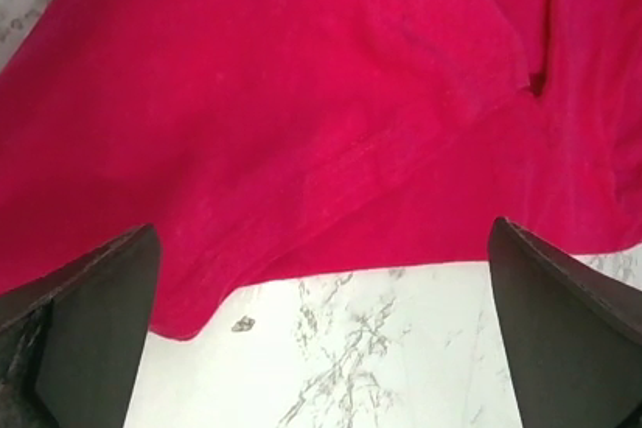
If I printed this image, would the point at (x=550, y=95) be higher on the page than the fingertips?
Yes.
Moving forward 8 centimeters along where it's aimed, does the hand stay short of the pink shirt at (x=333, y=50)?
Yes.
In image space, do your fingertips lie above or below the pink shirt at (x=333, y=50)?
The fingertips appear below the pink shirt at (x=333, y=50) in the image.
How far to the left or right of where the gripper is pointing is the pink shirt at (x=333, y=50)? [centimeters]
Probably 0.5 centimeters to the right.
